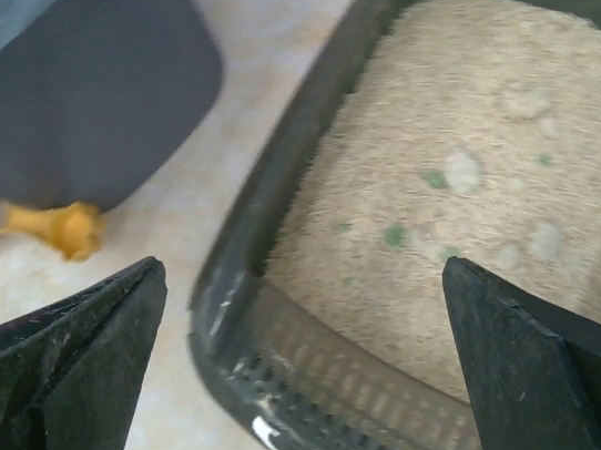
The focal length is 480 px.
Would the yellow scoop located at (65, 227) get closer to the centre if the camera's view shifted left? yes
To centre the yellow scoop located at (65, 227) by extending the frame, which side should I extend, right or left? left
